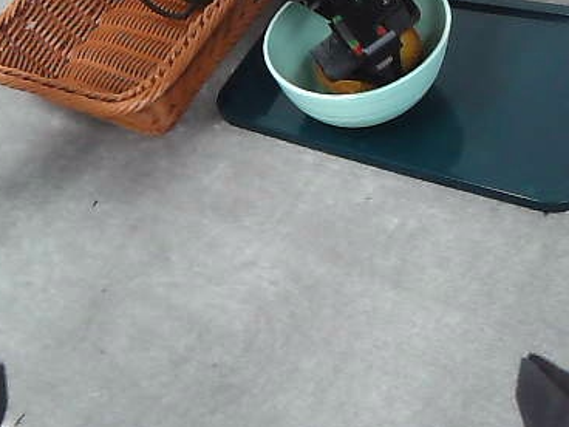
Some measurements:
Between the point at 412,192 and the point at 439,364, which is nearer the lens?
point at 439,364
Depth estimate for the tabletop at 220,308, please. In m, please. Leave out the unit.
0.418
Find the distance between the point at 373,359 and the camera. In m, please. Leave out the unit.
0.377
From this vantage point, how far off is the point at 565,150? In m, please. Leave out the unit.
0.419
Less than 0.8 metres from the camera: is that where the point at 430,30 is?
yep
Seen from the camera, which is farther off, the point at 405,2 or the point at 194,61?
point at 194,61
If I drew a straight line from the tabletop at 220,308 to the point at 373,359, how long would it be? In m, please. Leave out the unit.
0.098
